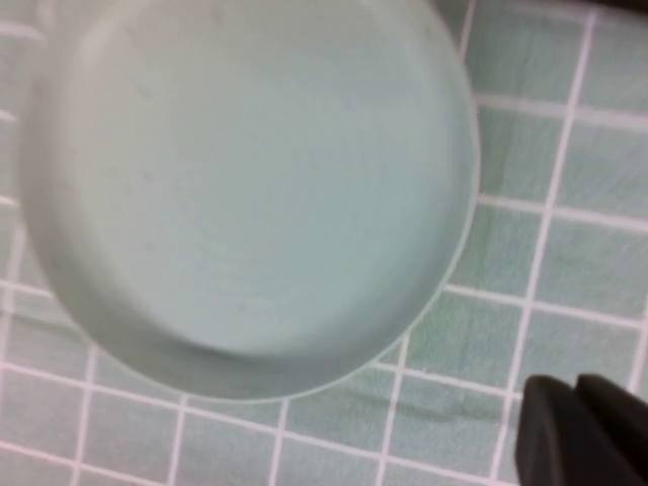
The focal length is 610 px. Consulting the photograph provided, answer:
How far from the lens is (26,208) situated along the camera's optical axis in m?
0.335

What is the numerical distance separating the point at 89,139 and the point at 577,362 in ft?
0.916

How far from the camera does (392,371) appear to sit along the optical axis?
1.058 feet

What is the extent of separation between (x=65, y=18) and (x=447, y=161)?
20.7 centimetres

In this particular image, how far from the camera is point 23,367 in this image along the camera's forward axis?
353 mm

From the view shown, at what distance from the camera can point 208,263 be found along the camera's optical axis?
0.330 m

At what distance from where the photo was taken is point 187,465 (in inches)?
13.44

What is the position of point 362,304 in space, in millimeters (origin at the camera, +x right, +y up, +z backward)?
(24, -28, -316)

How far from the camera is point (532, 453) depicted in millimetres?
106

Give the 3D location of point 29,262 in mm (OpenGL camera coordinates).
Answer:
(-161, -7, -348)

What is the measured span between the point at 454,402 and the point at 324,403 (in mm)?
68

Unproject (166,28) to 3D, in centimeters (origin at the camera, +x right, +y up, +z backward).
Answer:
(-7.7, 11.5, -32.0)

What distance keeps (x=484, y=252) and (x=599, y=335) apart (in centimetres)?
6.9

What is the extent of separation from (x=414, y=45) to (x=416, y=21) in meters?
0.011

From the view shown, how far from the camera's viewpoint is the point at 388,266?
1.015 feet

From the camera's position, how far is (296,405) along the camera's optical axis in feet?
1.086

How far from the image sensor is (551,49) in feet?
0.988

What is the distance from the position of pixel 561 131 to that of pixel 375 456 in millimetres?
192
